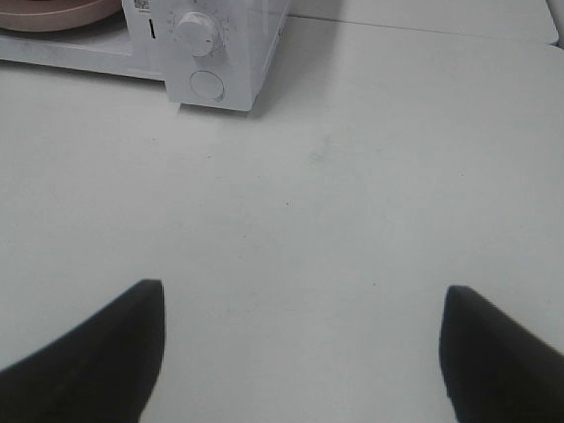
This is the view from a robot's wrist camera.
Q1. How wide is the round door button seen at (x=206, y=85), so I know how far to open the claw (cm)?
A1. Looks like 3.5 centimetres.

